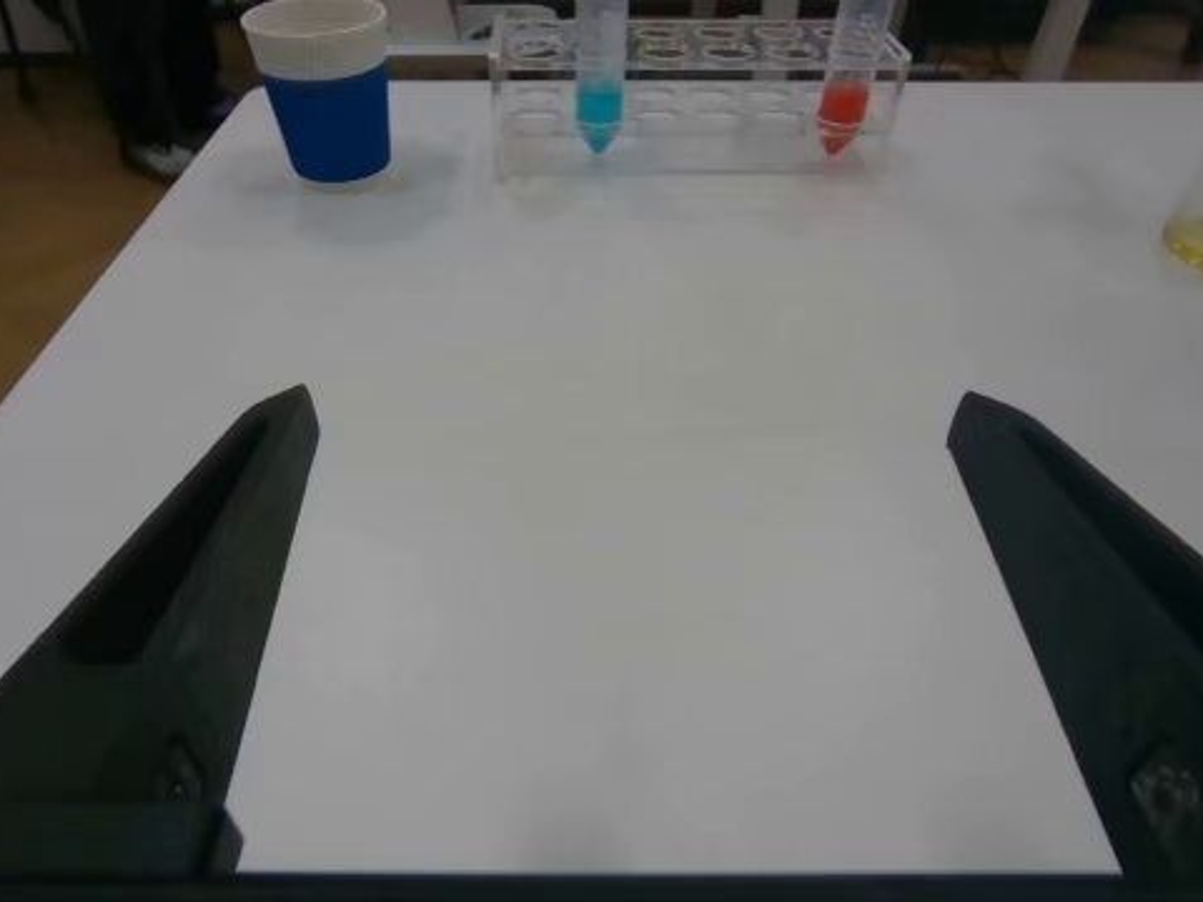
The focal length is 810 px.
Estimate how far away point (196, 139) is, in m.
2.272
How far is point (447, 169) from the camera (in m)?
0.505
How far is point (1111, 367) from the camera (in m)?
0.364
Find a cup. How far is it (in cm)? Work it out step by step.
Location: (319, 38)
Edges: (265, 92), (386, 89)
Size in the image = sqrt((386 - 265)^2 + (92 - 89)^2) = 121 px
Real size: about 6.5 cm
Depth = focal length * real size / size in the image = 810 * 6.5 / 121 = 43.5 cm
